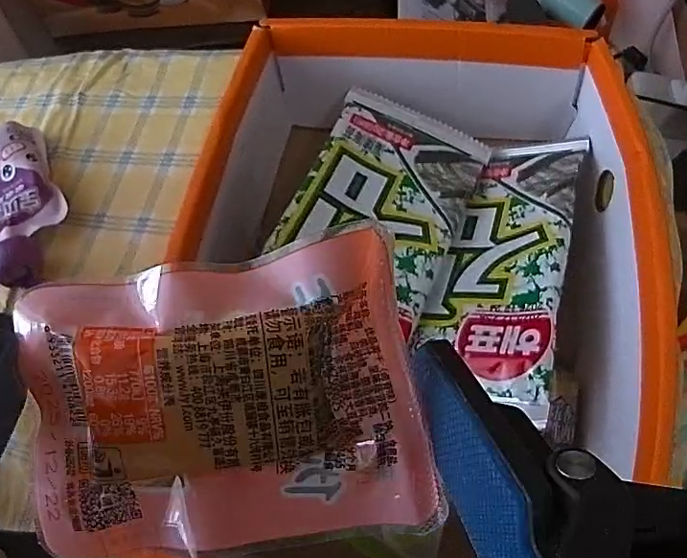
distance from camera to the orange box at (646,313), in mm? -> Approximately 199mm
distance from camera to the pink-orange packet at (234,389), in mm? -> Approximately 102mm
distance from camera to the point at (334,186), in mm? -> Approximately 258mm
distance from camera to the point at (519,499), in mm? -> Approximately 76mm
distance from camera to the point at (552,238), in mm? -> Approximately 236mm
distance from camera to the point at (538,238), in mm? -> Approximately 241mm
